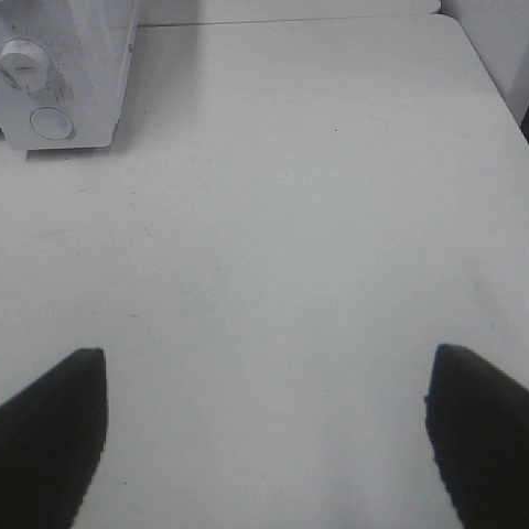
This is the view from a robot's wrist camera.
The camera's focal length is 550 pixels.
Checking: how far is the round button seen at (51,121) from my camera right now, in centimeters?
Estimated at 48.8 centimetres.
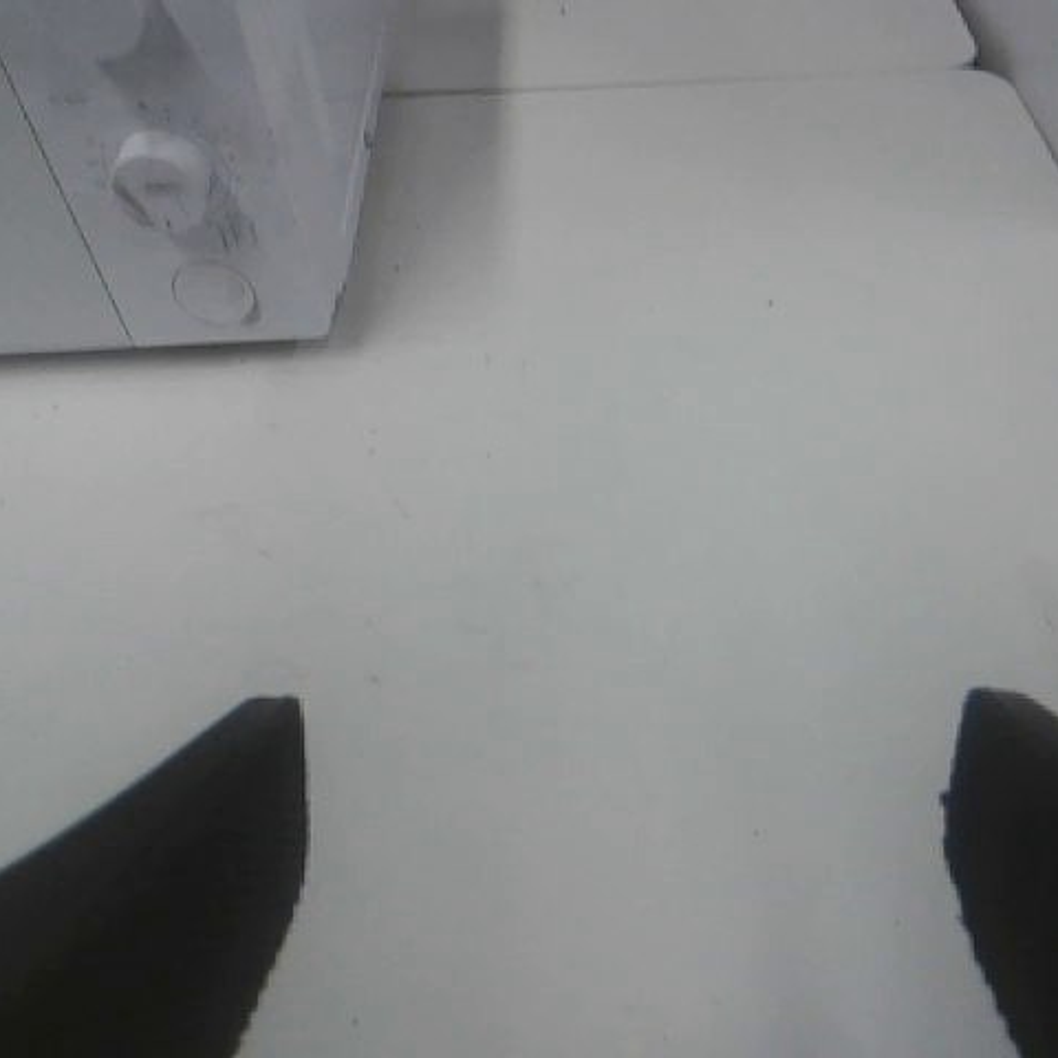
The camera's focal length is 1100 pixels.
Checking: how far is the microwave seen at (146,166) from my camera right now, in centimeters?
Estimated at 43.3 centimetres.
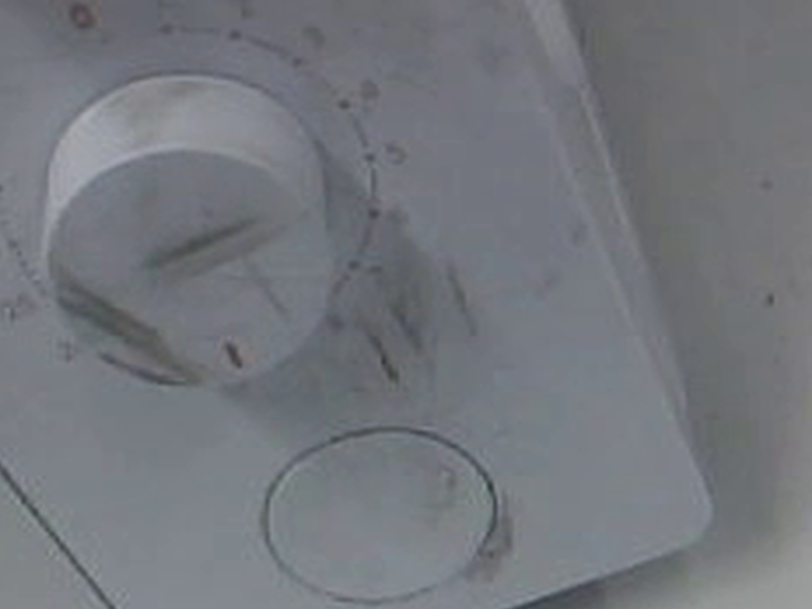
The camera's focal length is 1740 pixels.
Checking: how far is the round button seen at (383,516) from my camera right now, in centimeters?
Estimated at 26.6 centimetres.
